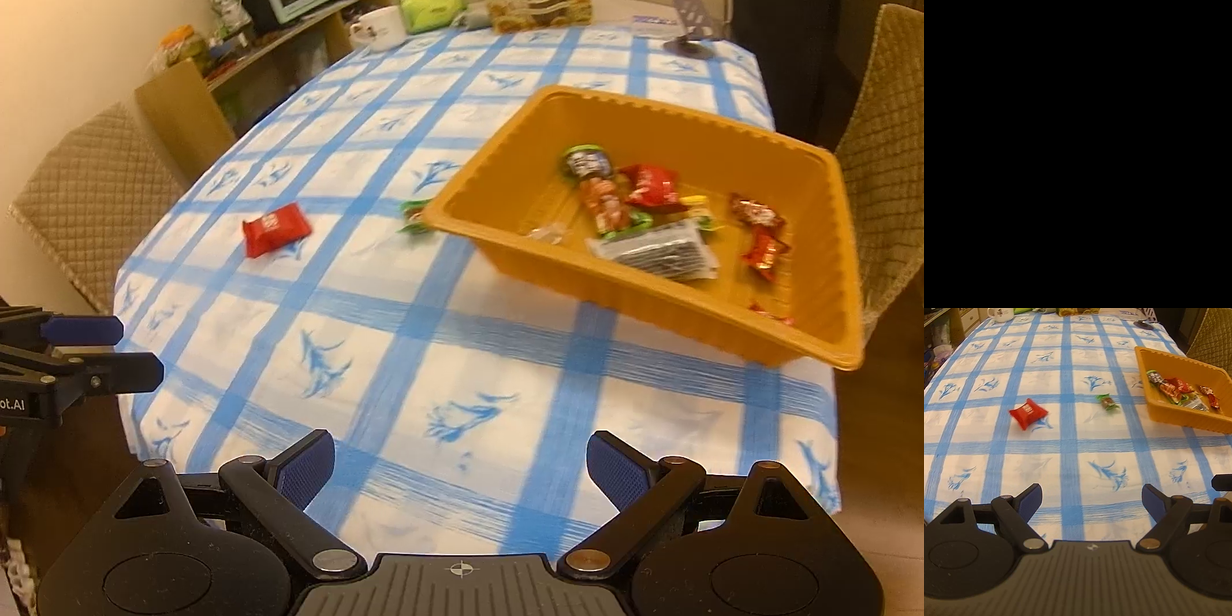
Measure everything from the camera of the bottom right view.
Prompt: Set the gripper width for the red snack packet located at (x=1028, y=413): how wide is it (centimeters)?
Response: 3.9 centimetres

